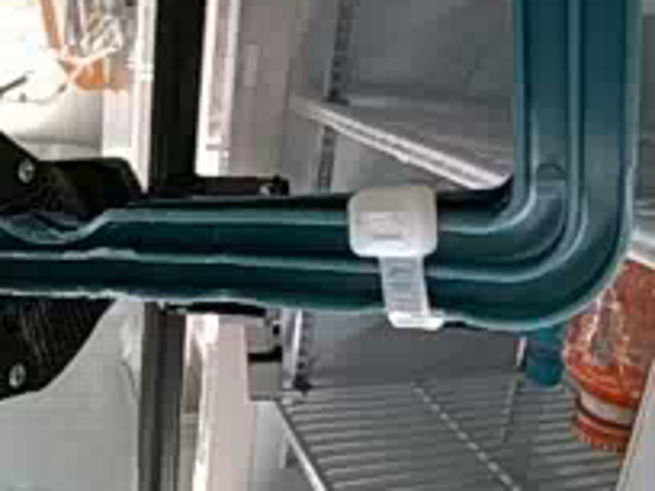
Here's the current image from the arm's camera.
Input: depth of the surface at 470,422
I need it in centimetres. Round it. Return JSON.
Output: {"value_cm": 67}
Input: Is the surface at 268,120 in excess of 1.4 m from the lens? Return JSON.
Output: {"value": false}
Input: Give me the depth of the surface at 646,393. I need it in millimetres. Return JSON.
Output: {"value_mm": 177}
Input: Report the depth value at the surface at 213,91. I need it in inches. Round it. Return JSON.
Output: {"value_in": 23}
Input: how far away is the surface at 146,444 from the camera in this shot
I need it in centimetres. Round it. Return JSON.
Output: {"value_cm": 61}
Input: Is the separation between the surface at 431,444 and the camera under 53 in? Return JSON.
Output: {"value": true}
